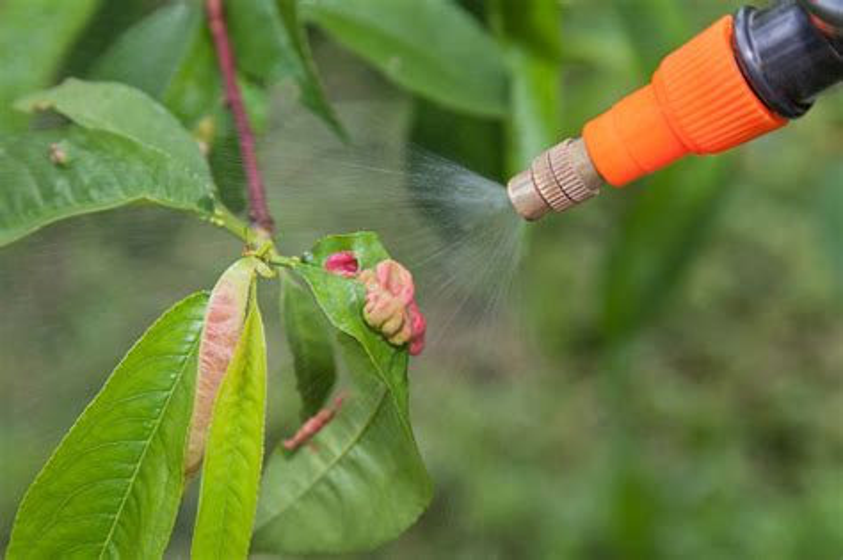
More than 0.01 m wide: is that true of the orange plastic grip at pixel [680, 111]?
Yes
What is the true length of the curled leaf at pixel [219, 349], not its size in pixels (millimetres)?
About 52 mm
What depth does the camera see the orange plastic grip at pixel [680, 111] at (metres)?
About 0.472 m
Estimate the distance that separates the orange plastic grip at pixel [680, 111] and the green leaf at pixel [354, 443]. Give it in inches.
About 4.7 in
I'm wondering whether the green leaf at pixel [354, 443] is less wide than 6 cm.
Yes
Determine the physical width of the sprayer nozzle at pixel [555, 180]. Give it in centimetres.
About 1.5 cm
